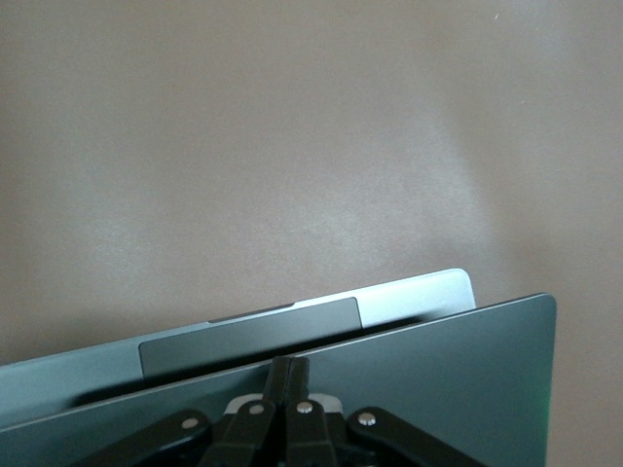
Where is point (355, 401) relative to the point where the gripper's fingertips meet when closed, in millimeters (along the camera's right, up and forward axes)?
(29, -11, 4)

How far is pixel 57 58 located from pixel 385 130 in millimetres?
218

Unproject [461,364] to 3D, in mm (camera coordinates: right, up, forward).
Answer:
(69, -60, 177)

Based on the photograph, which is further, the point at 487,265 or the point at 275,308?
the point at 487,265

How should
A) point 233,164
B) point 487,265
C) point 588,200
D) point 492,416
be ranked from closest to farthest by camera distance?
point 492,416 < point 233,164 < point 487,265 < point 588,200

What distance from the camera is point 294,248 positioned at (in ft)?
0.819

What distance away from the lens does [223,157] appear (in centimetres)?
24.7

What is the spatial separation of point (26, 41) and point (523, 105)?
0.349 metres

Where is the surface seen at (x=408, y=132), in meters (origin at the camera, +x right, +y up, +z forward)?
(0.068, 0.077, 0.275)

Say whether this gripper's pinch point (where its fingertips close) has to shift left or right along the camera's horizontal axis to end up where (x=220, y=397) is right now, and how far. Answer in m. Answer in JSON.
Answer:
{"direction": "left", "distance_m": 0.029}

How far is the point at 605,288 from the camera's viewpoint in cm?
29.3

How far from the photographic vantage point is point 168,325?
0.230 meters

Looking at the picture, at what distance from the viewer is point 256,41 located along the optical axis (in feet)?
0.853

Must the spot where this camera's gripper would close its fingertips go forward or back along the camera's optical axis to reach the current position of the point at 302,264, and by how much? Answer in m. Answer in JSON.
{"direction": "forward", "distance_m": 0.085}

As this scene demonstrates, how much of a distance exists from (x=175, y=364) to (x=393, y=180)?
0.610ft

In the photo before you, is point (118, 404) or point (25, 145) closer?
point (118, 404)

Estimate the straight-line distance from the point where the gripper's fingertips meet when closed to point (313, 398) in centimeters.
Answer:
1.8

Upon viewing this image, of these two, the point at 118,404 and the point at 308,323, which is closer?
the point at 118,404

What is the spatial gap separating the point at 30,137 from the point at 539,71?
37.0 cm

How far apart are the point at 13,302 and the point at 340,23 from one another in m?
0.279

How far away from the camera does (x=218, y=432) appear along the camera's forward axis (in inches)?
4.45

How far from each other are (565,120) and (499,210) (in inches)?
3.95

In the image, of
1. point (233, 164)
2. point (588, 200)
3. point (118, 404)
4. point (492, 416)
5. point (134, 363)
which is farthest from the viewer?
point (588, 200)

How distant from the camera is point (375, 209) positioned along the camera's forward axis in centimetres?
26.3

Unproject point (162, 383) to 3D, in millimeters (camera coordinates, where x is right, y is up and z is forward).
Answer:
(-89, -85, 218)

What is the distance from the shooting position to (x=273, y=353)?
0.233 metres

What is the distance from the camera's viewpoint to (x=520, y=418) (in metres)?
0.185
